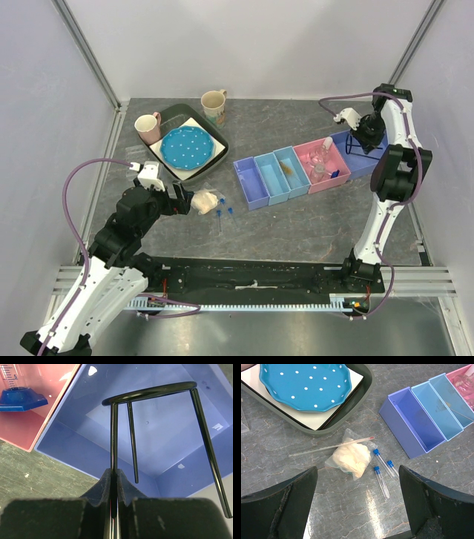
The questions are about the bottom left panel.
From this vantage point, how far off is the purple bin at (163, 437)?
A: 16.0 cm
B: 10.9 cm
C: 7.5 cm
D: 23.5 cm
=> D: 23.5 cm
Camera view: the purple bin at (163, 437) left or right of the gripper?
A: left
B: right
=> B: right
